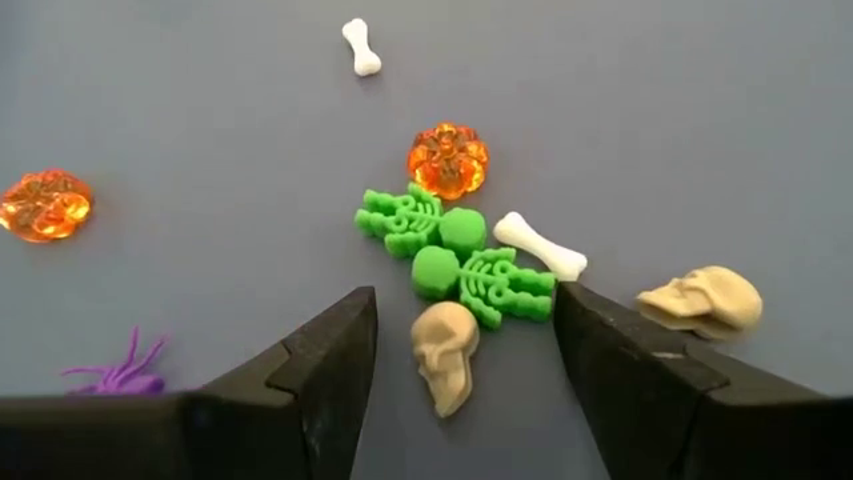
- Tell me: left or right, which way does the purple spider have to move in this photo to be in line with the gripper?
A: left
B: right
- B
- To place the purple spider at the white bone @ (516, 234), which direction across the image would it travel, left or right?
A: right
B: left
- A
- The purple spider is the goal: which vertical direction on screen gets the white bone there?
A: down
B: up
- A
